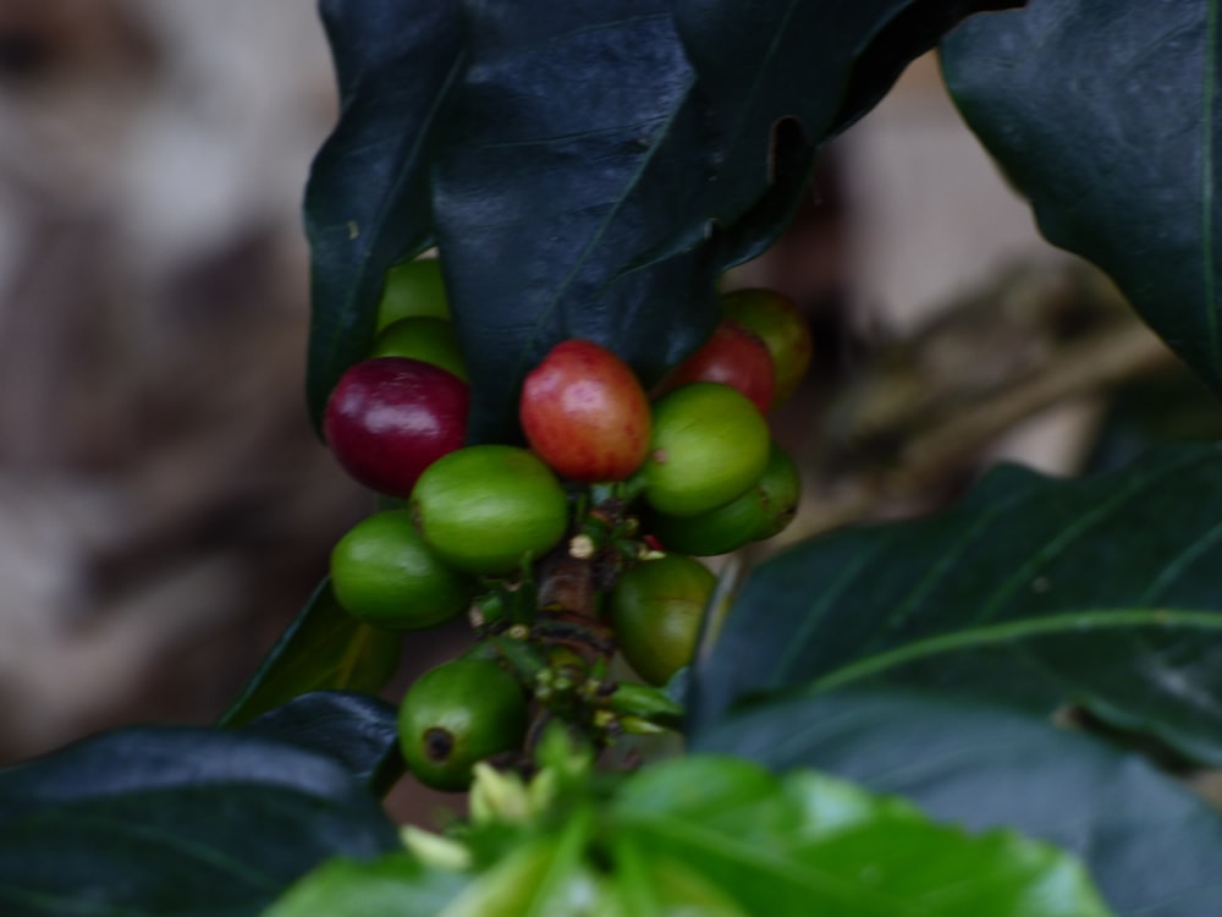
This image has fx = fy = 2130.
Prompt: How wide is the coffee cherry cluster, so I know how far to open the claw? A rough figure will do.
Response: Looks like 5 cm.

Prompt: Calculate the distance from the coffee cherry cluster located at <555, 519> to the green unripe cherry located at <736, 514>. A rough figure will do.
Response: Looks like 2 cm.

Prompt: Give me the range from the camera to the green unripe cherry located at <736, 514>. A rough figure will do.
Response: I'd estimate 21 cm.

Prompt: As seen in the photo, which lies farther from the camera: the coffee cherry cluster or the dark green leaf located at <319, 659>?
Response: The dark green leaf, I'd say.

